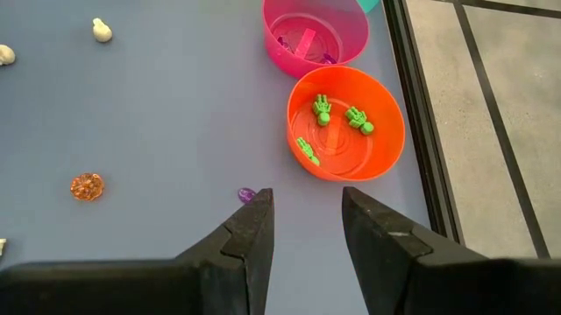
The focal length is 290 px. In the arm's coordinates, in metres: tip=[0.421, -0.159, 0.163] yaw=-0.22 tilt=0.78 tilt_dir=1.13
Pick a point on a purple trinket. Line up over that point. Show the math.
Purple trinket: pixel (244, 192)
Spot straight below the gripper: (252, 244)
Error right in the picture ~ -0.010 m
Error up in the picture ~ 0.047 m
Picture right, in the arm's axes = (cos(yaw), sin(yaw)) = (cos(-0.22), sin(-0.22)) = (0.976, -0.218)
Picture up, in the arm's axes = (-sin(yaw), cos(yaw)) = (0.218, 0.976)
Move = error right * picture right + error up * picture up = -0.010 * (0.976, -0.218) + 0.047 * (0.218, 0.976) = (0.000, 0.048) m
Target = tip + move = (0.421, -0.159) + (0.000, 0.048) = (0.421, -0.111) m
Length of the move = sqrt(0.000**2 + 0.048**2) = 0.048 m
Lined up to begin with (within 0.02 m)? 0.048 >= 0.02, so no
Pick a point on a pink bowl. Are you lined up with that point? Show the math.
Pink bowl: pixel (316, 29)
Spot straight below the gripper: (252, 244)
Error right in the picture ~ 0.066 m
Error up in the picture ~ 0.253 m
Picture right, in the arm's axes = (cos(yaw), sin(yaw)) = (cos(-0.22), sin(-0.22)) = (0.976, -0.218)
Picture up, in the arm's axes = (-sin(yaw), cos(yaw)) = (0.218, 0.976)
Move = error right * picture right + error up * picture up = 0.066 * (0.976, -0.218) + 0.253 * (0.218, 0.976) = (0.120, 0.233) m
Target = tip + move = (0.421, -0.159) + (0.120, 0.233) = (0.541, 0.074) m
Length of the move = sqrt(0.120**2 + 0.233**2) = 0.262 m
Lined up (within 0.02 m)? 0.262 >= 0.02, so no
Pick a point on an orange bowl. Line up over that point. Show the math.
Orange bowl: pixel (357, 157)
Spot straight below the gripper: (252, 244)
Error right in the picture ~ 0.108 m
Error up in the picture ~ 0.092 m
Picture right, in the arm's axes = (cos(yaw), sin(yaw)) = (cos(-0.22), sin(-0.22)) = (0.976, -0.218)
Picture up, in the arm's axes = (-sin(yaw), cos(yaw)) = (0.218, 0.976)
Move = error right * picture right + error up * picture up = 0.108 * (0.976, -0.218) + 0.092 * (0.218, 0.976) = (0.125, 0.066) m
Target = tip + move = (0.421, -0.159) + (0.125, 0.066) = (0.546, -0.093) m
Length of the move = sqrt(0.125**2 + 0.066**2) = 0.141 m
Lined up to begin with (within 0.02 m)? 0.141 >= 0.02, so no
